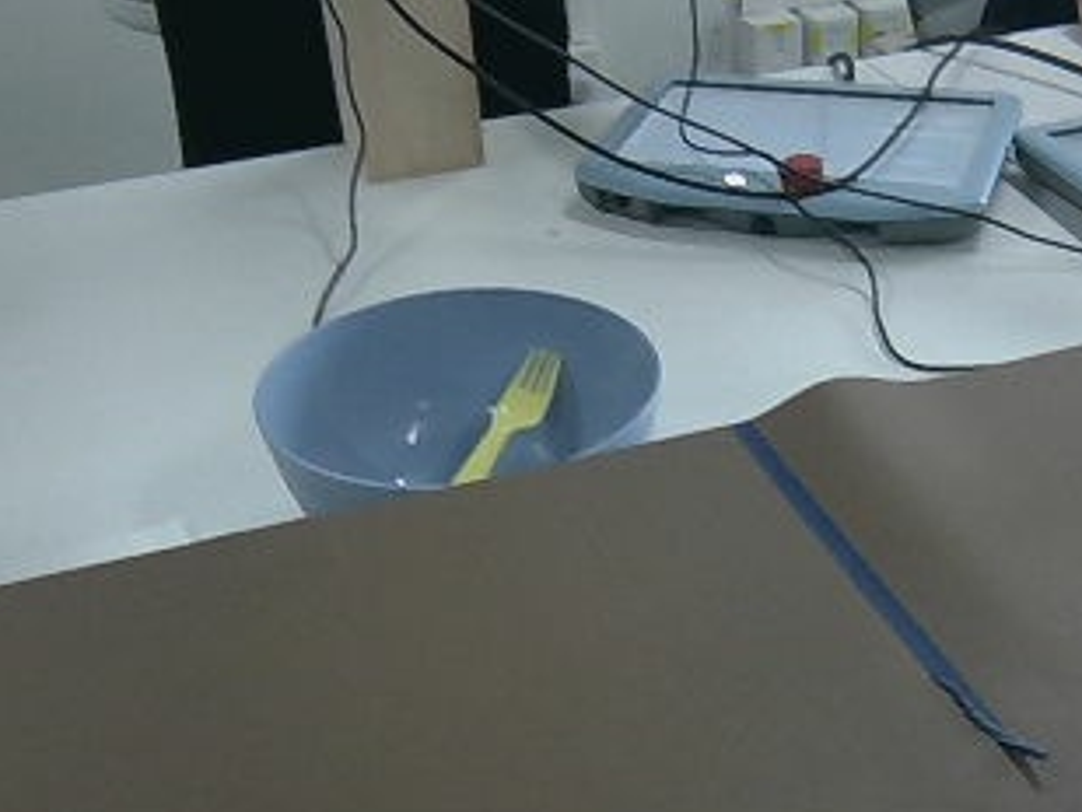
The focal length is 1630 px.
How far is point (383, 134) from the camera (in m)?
1.213
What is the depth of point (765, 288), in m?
1.063
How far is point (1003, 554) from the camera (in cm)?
64.3
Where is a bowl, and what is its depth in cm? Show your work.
Position in the image: (372, 407)
Endpoints: (261, 427), (648, 346)
Span in pixels = √((648 - 261)² + (427 - 346)²) = 395 px
Physical span ≈ 19.2 cm
Depth = focal length · physical span / span in pixels = 1630 · 19.2 / 395 = 79.2 cm
